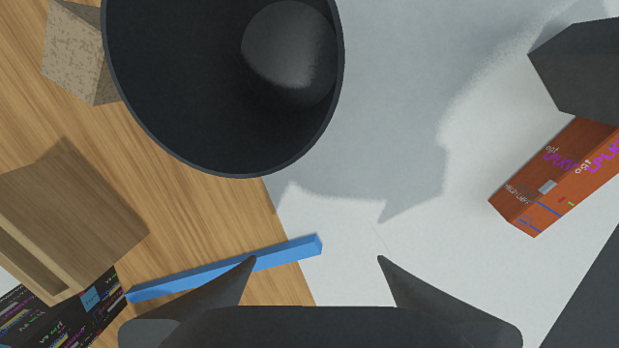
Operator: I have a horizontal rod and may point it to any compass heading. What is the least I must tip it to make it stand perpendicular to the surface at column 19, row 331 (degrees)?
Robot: 0°
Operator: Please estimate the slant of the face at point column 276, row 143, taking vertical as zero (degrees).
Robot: 2°
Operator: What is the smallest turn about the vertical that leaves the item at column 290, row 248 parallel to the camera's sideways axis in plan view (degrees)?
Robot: 25°
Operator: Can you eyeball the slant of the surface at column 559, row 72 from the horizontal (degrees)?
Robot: 90°
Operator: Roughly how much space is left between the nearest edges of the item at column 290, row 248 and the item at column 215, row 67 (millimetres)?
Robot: 83 millimetres
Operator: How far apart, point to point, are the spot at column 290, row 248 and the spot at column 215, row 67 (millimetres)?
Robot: 119 millimetres
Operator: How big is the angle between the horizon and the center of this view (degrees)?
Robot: 64°
